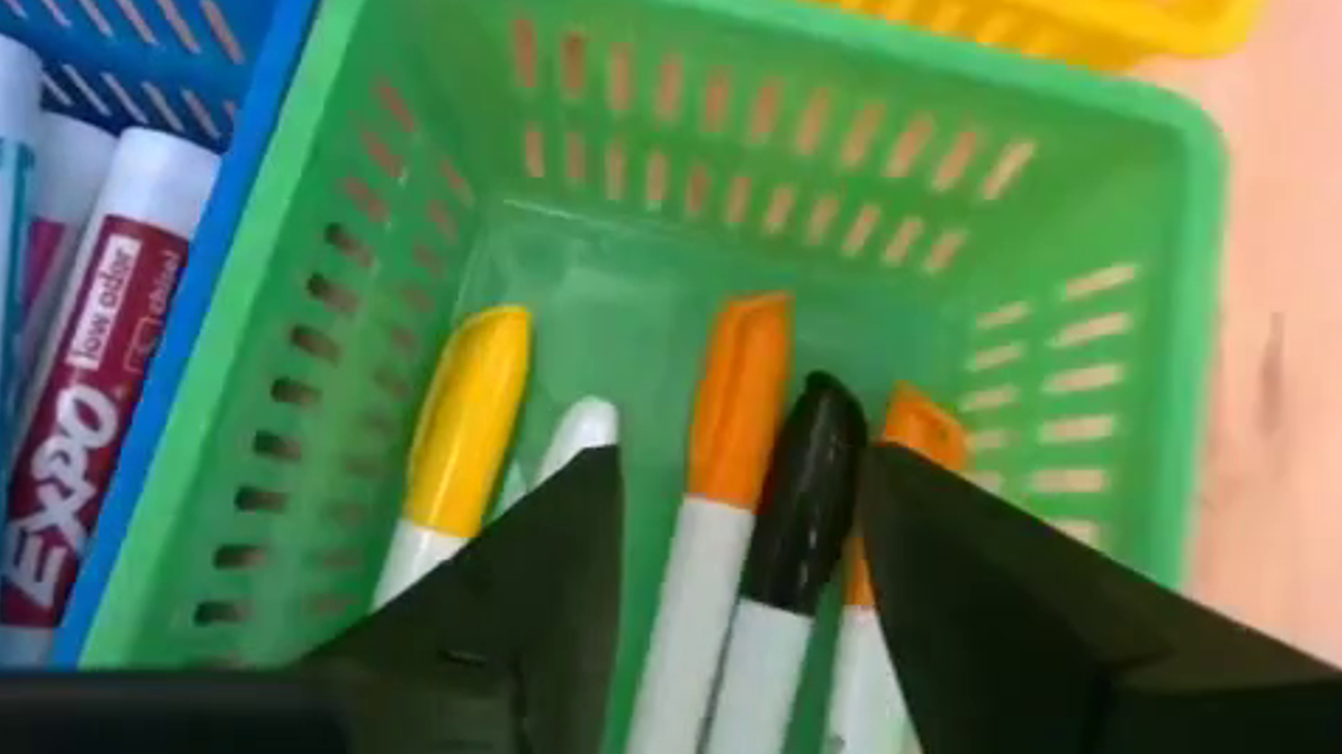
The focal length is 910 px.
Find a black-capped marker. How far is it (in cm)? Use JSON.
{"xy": [808, 493], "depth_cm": 14.5}
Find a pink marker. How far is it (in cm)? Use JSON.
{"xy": [164, 170], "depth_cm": 15.0}
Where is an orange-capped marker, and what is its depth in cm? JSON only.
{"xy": [865, 732], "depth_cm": 13.8}
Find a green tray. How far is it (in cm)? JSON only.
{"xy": [600, 139], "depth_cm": 14.5}
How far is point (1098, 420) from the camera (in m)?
0.116
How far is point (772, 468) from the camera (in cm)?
14.8
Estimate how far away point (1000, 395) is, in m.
0.143
